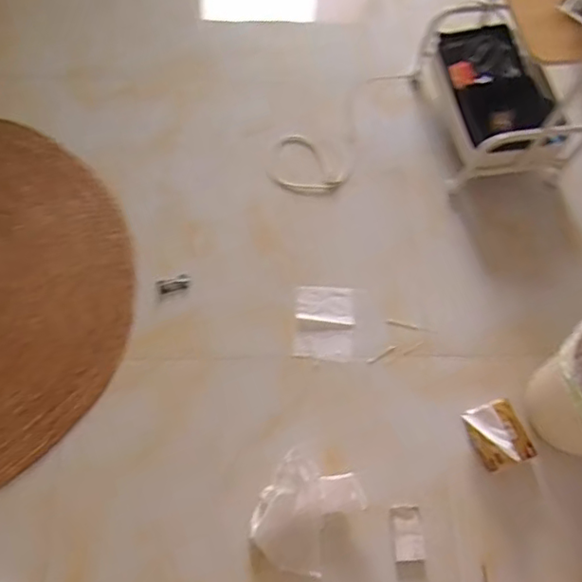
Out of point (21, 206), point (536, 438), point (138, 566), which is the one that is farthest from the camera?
point (21, 206)

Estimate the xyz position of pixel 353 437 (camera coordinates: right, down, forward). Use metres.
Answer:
(0.131, 0.309, 1.255)

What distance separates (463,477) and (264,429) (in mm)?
417

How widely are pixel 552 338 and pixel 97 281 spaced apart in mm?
1059

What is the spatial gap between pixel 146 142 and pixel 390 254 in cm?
67.5

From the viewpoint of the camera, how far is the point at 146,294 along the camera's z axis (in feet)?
4.406

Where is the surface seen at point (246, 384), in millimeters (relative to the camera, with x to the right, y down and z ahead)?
(-96, 203, 1290)

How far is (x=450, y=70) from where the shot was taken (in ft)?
4.906

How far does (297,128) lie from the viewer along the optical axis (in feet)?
5.093

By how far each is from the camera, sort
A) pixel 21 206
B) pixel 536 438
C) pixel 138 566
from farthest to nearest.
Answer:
pixel 21 206 > pixel 536 438 > pixel 138 566

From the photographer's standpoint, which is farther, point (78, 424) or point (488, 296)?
point (488, 296)

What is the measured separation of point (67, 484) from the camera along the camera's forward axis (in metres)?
1.163

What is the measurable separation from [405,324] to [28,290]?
2.793 ft

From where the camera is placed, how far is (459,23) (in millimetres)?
1556

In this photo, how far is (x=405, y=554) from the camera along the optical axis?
3.787 feet

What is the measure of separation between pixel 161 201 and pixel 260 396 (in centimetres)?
52.7

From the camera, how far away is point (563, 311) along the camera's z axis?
140.1 cm

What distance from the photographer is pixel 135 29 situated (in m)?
1.749

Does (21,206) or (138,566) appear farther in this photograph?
(21,206)

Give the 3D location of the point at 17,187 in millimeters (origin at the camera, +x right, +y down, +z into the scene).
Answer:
(-656, -249, 1424)

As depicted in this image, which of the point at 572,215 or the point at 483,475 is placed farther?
the point at 572,215

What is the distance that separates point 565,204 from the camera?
59.87 inches

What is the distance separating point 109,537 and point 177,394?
0.987ft
